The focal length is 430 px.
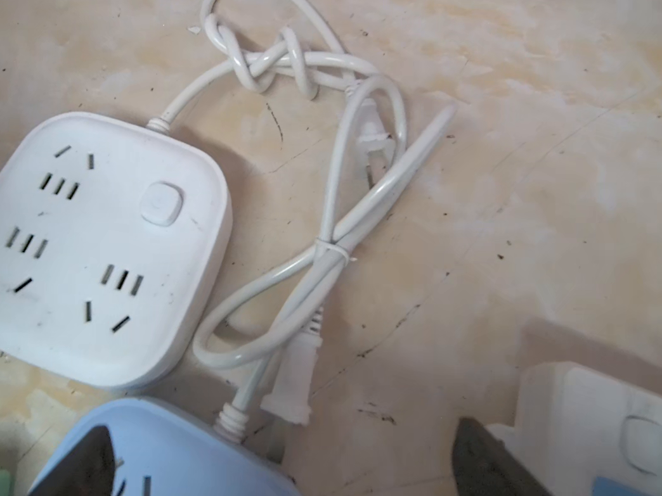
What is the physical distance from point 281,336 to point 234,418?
0.111 feet

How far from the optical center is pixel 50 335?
0.484 feet

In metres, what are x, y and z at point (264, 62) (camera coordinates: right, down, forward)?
(-0.033, -0.086, 0.200)

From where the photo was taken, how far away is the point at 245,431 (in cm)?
17.6

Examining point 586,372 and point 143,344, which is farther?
point 586,372

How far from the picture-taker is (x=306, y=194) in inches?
8.30

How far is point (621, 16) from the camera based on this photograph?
27.2cm

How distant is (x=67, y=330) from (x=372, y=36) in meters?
0.212

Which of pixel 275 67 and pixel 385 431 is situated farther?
pixel 275 67

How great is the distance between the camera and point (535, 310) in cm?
20.9

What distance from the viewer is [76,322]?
0.493ft

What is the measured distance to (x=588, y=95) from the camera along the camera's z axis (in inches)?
9.84

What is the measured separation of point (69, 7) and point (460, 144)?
23.8cm

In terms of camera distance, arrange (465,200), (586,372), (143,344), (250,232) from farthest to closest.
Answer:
(465,200)
(250,232)
(586,372)
(143,344)

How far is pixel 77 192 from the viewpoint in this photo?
164mm

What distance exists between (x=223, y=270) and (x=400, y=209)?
0.296ft

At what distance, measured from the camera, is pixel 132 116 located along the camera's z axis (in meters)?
0.211

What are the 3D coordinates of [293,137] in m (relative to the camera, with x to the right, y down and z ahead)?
(-0.020, -0.055, 0.219)

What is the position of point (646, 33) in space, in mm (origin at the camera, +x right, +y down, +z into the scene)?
(186, -122, 269)

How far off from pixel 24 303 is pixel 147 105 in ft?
0.373

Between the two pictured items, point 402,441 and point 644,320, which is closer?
point 402,441

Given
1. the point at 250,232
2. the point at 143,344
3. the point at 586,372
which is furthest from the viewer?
the point at 250,232

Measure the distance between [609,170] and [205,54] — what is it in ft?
0.733
